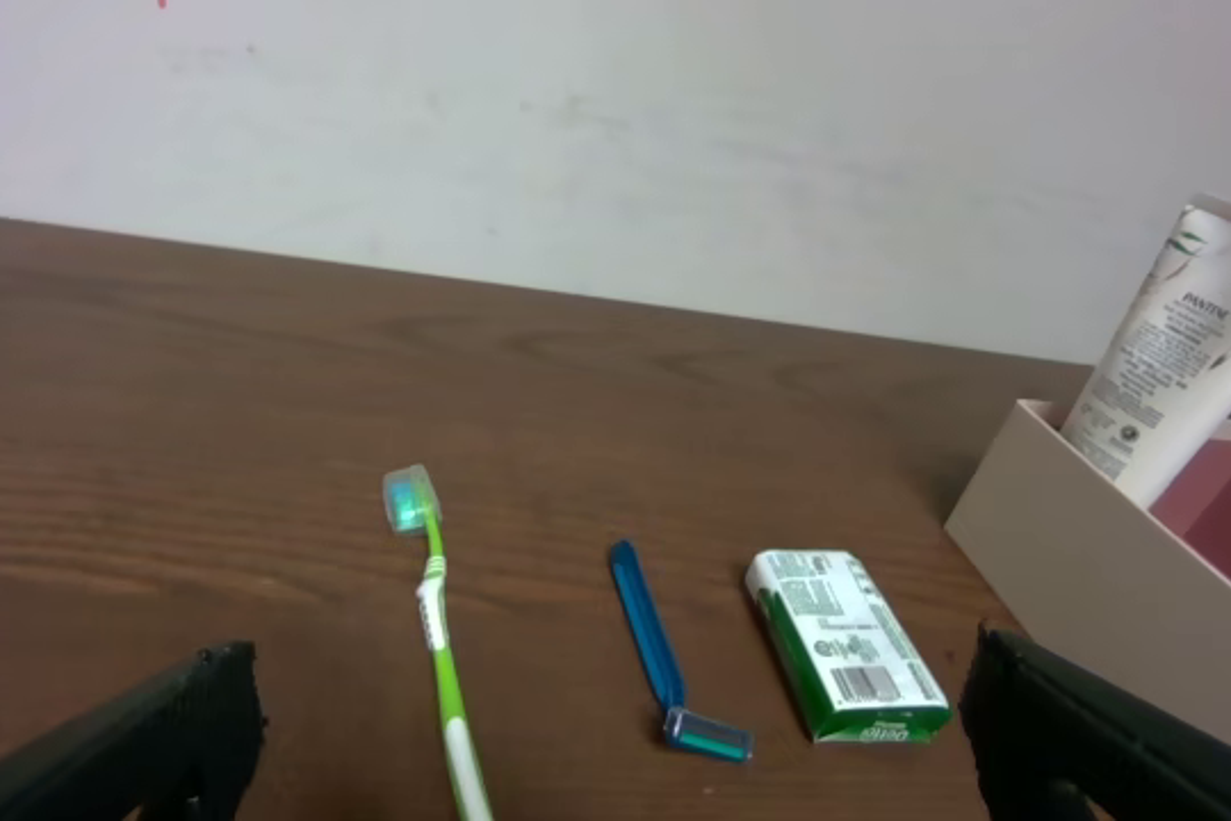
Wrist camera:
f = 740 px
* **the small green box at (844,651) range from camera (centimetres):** 30.1
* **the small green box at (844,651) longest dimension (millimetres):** 86
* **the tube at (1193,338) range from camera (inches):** 12.4
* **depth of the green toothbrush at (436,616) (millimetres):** 297
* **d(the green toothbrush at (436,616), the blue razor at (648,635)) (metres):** 0.089
